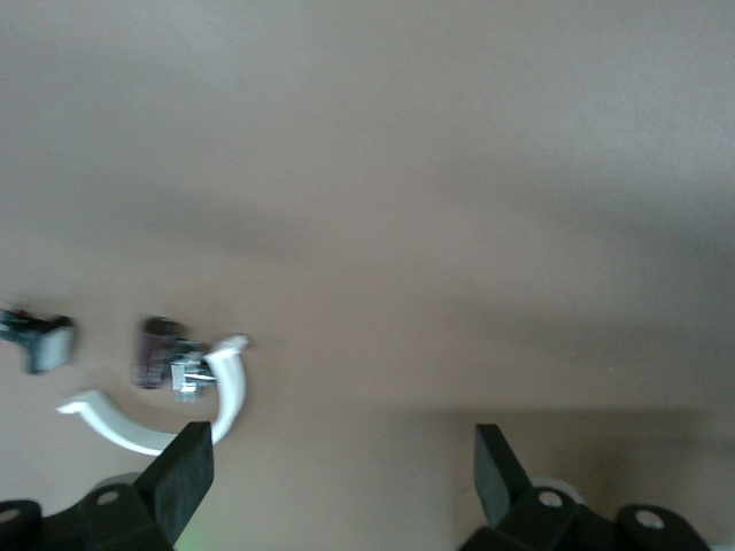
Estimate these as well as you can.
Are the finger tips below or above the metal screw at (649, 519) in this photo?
above

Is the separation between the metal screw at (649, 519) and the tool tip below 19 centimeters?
yes

